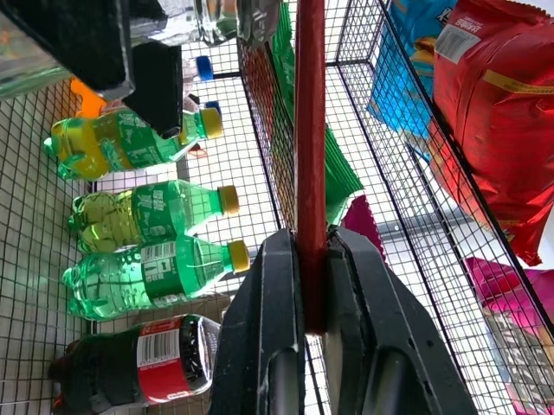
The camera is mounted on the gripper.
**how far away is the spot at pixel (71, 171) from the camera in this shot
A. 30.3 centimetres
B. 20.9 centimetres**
A

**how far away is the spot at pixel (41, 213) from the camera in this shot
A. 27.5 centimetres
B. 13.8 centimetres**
A

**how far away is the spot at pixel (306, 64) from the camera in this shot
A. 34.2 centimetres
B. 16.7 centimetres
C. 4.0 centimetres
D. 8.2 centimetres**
D

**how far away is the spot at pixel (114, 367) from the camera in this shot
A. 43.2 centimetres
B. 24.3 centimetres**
B

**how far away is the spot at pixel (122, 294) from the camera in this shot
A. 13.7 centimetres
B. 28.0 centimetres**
B

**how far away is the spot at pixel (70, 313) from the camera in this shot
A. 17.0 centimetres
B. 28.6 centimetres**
B

